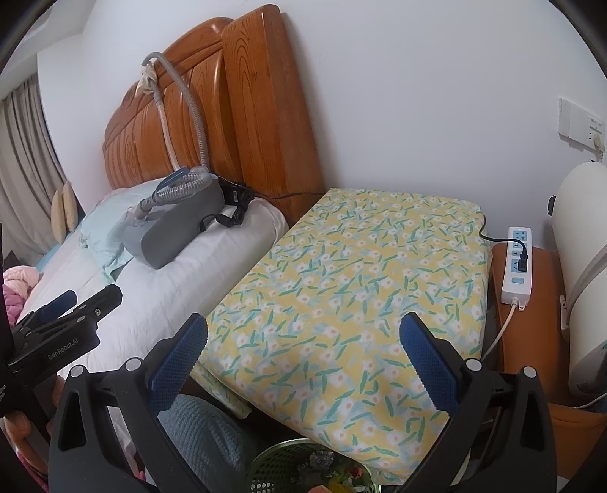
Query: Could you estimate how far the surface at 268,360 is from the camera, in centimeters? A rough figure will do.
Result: 28 cm.
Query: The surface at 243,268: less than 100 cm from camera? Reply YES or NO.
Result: YES.
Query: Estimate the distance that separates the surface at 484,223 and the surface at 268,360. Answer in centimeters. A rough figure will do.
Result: 48 cm.
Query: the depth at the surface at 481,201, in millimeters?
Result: 437 mm.
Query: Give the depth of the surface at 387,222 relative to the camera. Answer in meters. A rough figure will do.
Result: 0.45 m.
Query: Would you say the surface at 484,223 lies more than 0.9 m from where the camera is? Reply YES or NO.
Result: NO.
